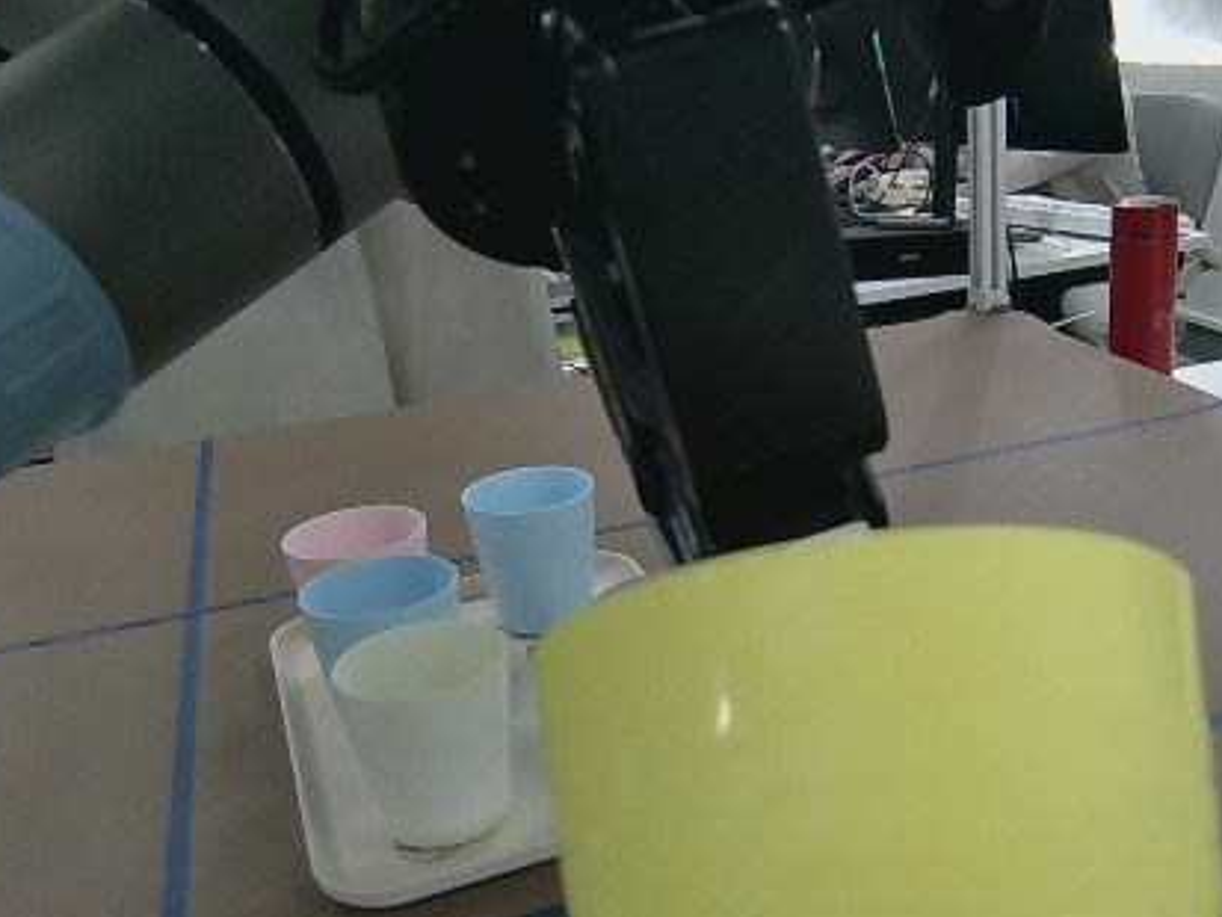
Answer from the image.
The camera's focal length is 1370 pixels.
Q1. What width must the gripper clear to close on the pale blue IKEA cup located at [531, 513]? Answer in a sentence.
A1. The pale blue IKEA cup located at [531, 513] is approximately 7 centimetres in width.

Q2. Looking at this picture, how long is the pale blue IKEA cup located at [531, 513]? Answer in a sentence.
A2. Tip to tip, the pale blue IKEA cup located at [531, 513] measures about 10 centimetres.

